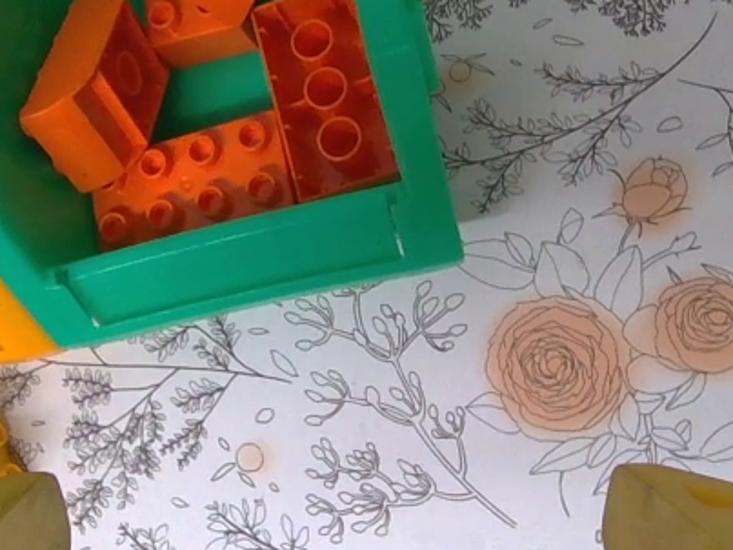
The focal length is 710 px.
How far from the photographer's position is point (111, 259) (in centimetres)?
18.7

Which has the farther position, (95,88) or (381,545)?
(381,545)

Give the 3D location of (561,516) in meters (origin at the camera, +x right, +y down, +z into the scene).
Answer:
(0.054, 0.067, 0.204)

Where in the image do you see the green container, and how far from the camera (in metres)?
(230, 272), 0.189 metres

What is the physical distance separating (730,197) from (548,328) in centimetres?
6.2

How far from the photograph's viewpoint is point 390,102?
0.15 m

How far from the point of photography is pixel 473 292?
0.21 m

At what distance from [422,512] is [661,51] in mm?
152

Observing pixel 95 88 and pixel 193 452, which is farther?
pixel 193 452

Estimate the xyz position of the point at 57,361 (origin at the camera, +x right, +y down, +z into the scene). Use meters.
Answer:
(-0.107, 0.030, 0.241)

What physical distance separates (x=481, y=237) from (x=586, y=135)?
43 mm

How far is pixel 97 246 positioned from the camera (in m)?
0.21

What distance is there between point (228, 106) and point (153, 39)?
0.03 meters

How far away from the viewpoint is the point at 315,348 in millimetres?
223

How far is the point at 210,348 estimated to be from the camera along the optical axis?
23.0 cm

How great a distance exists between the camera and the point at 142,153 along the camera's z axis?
0.21 m

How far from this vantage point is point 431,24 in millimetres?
224
